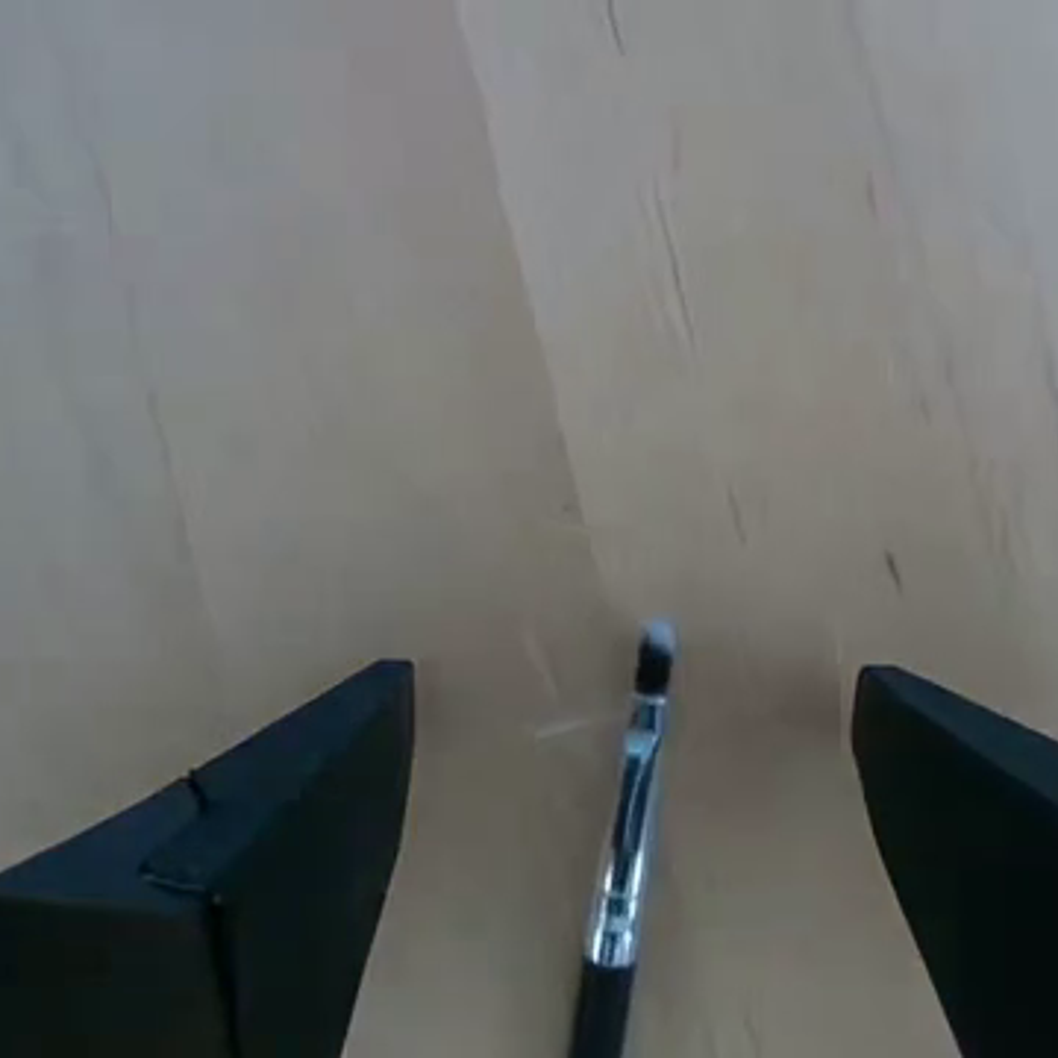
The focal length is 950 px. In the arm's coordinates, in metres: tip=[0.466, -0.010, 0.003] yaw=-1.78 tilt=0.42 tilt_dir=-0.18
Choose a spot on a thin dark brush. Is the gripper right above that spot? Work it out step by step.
Thin dark brush: pixel (618, 865)
Where the gripper would land: (629, 701)
Offset right in the picture ≈ -0.001 m
Offset up in the picture ≈ -0.020 m
Picture right, in the arm's axes = (cos(yaw), sin(yaw)) = (cos(-1.78), sin(-1.78)) = (-0.208, -0.978)
Picture up, in the arm's axes = (-sin(yaw), cos(yaw)) = (0.978, -0.208)
Move = offset right × picture right + offset up × picture up = -0.001 × (-0.208, -0.978) + (-0.020) × (0.978, -0.208) = (-0.019, 0.005) m
New position = tip + move = (0.466, -0.010) + (-0.019, 0.005) = (0.447, -0.005) m
Distance to move = √((-0.019)² + 0.005²) = 0.01965 m
Lined up (within 0.02 m)? 0.01965 < 0.02, so yes
